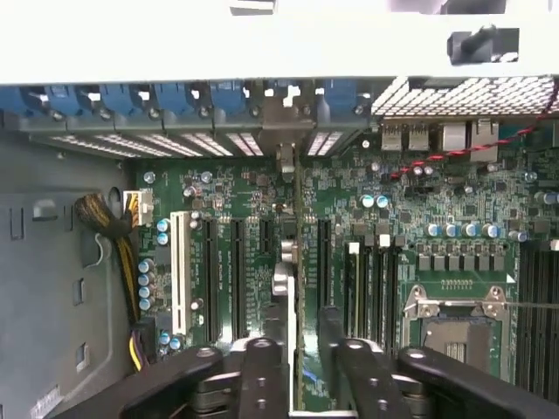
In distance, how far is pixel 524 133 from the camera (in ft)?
0.757

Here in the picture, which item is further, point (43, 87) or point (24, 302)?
point (24, 302)

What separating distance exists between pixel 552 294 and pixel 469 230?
7.8cm

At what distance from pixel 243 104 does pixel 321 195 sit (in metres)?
0.126

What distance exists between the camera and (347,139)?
17.1 centimetres

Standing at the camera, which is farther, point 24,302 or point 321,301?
point 321,301

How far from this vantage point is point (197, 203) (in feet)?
0.812

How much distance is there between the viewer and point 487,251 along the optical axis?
242mm

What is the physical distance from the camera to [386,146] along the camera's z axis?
0.744 ft

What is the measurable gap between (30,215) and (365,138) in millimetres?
199

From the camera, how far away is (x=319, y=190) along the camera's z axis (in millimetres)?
245

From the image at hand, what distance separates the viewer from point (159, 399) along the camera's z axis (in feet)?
0.271

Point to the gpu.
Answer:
(295, 261)

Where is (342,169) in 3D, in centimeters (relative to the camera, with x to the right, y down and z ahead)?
(4.5, -3.1, 24.4)

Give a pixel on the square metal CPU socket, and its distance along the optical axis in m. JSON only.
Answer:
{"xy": [453, 319], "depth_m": 0.243}

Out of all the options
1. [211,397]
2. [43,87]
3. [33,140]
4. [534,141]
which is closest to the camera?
[211,397]

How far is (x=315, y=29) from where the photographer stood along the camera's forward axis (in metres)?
0.094

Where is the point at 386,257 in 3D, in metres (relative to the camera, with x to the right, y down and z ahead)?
(0.076, 0.031, 0.243)

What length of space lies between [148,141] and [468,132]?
19.0 centimetres
